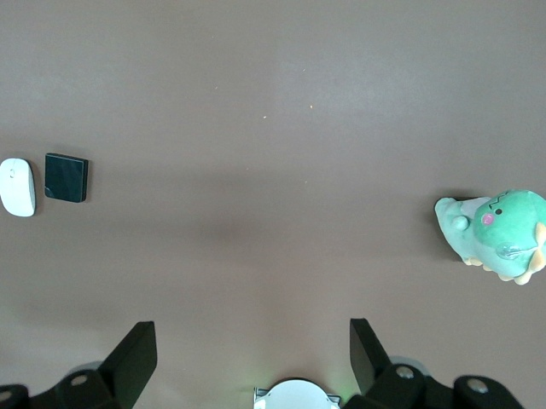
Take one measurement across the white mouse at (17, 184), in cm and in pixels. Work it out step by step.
True span ≈ 11.3 cm
Opposite edges: (17, 158), (17, 216)
Span in the image = 216 − 158 = 58 px
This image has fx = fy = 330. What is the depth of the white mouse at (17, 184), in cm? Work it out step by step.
Distance = focal length × true span ÷ span in the image = 330 × 11.3 ÷ 58 = 64.3 cm
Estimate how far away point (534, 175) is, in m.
0.582
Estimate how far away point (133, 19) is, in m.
0.555
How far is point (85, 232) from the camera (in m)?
0.652
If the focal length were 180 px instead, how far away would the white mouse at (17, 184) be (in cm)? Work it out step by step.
Distance = focal length × true span ÷ span in the image = 180 × 11.3 ÷ 58 = 35.1 cm
